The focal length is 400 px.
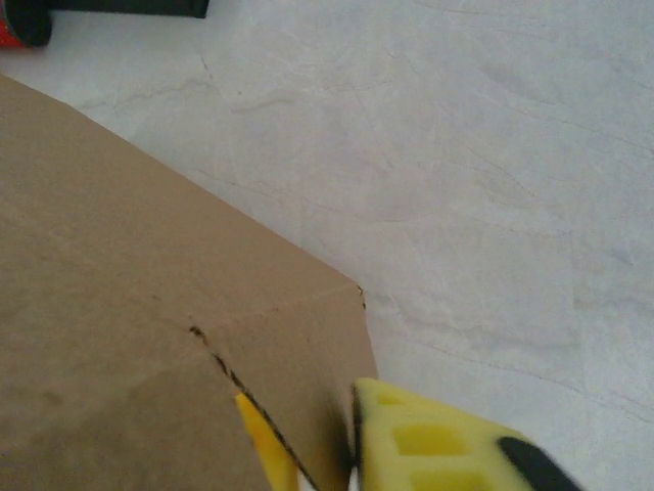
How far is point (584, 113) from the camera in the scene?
22.8cm

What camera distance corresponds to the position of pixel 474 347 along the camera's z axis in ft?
0.708

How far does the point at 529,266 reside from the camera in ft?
0.718

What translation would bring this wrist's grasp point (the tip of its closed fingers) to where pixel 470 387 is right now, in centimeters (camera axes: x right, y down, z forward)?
(7.8, 4.0, 12.0)

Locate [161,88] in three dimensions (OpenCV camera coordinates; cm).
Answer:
(-10.8, -10.7, 27.0)

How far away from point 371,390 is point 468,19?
0.823 ft

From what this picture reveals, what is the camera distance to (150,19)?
28.0 centimetres

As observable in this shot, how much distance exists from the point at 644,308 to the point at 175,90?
30.6 cm

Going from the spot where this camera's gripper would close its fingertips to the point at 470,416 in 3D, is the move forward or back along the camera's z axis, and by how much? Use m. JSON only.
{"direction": "back", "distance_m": 0.022}

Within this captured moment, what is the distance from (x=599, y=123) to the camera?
226mm

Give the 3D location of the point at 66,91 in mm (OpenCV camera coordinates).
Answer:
(-180, -109, 280)

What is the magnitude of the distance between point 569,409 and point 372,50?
23.4cm

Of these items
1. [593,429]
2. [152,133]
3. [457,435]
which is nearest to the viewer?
[457,435]

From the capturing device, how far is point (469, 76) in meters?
0.241

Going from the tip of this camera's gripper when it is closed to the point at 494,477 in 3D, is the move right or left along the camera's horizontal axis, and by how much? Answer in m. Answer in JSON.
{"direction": "right", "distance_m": 0.023}

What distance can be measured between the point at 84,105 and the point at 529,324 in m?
0.316

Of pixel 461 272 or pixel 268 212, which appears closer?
pixel 461 272

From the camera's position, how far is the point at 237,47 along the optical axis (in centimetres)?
26.7

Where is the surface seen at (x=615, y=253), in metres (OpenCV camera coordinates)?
(0.158, 0.003, 0.214)

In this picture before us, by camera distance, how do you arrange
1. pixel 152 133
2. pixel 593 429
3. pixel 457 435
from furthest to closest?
pixel 152 133, pixel 593 429, pixel 457 435

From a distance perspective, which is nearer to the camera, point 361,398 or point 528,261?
point 361,398

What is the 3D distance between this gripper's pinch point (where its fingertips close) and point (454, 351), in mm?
144

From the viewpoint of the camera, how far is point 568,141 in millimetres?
227

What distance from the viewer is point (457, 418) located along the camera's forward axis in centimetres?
7.0

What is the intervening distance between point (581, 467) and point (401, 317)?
11.5 centimetres

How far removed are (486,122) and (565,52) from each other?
0.206 feet

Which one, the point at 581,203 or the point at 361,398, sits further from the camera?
the point at 581,203
